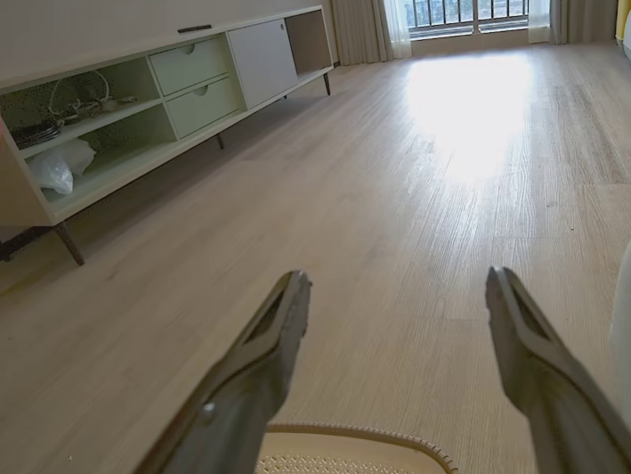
Tell me the distance between the camera and the spot at pixel (526,111). I need it in m. Tell me briefly.

Roughly 1.68 m.

What is the depth value of the spot at pixel (404,260) in m? Tell me briefly.

Around 0.99 m.

For the spot at pixel (380,206) and the spot at pixel (491,216), which is farther from the camera? Tell me briefly.

Looks like the spot at pixel (380,206).

